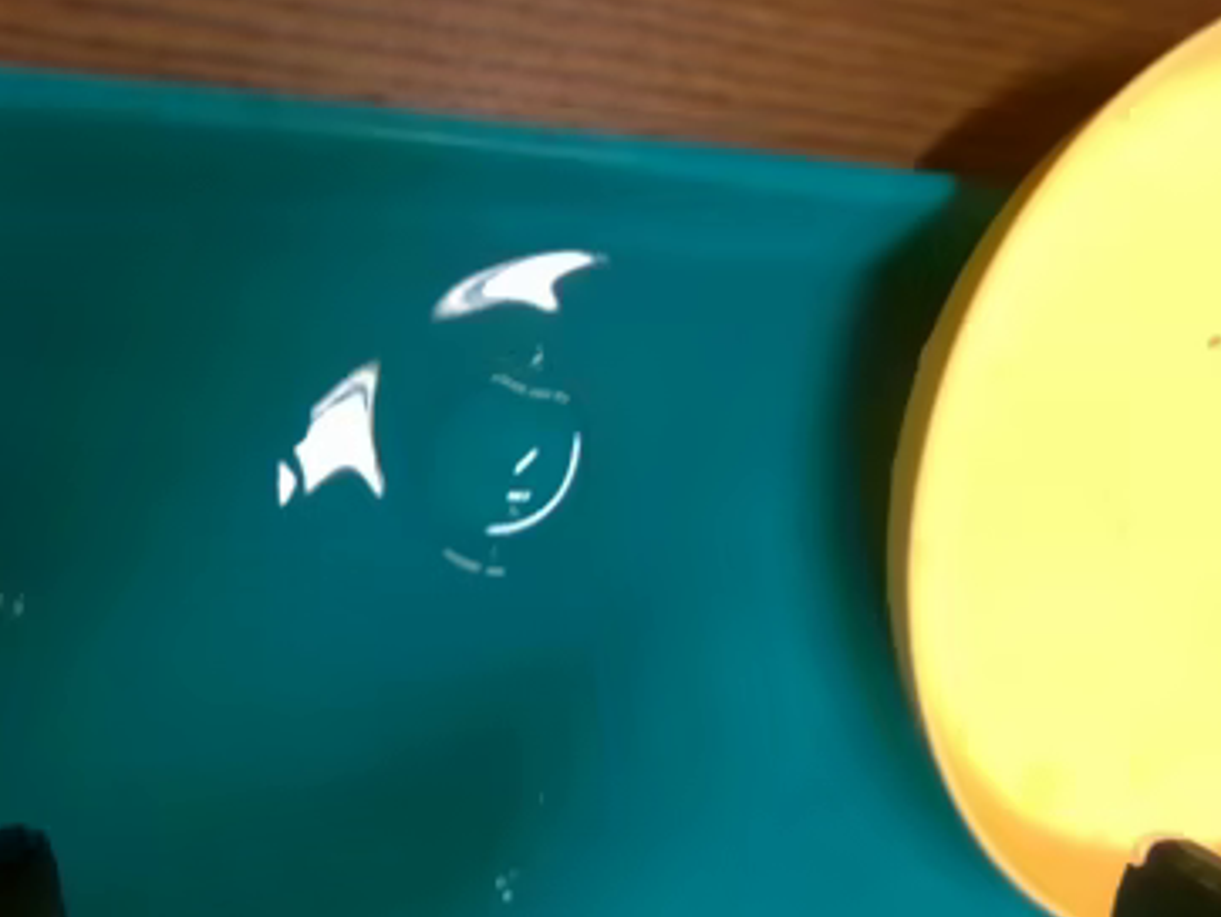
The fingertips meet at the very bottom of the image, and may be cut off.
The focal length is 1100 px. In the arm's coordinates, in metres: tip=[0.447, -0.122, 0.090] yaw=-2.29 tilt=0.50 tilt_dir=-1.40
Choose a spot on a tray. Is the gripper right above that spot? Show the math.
Tray: at (247, 537)
Going straight down, the gripper lands at: (407, 663)
Offset right in the picture ≈ -0.026 m
Offset up in the picture ≈ 0.022 m
Picture right, in the arm's axes = (cos(yaw), sin(yaw)) = (cos(-2.29), sin(-2.29)) = (-0.659, -0.752)
Picture up, in the arm's axes = (-sin(yaw), cos(yaw)) = (0.752, -0.659)
Move = offset right × picture right + offset up × picture up = -0.026 × (-0.659, -0.752) + 0.022 × (0.752, -0.659) = (0.034, 0.005) m
Target = tip + move = (0.447, -0.122) + (0.034, 0.005) = (0.481, -0.117) m
Length of the move = √(0.034² + 0.005²) = 0.034 m
Lined up (within 0.02 m)? 0.034 ≥ 0.02, so no
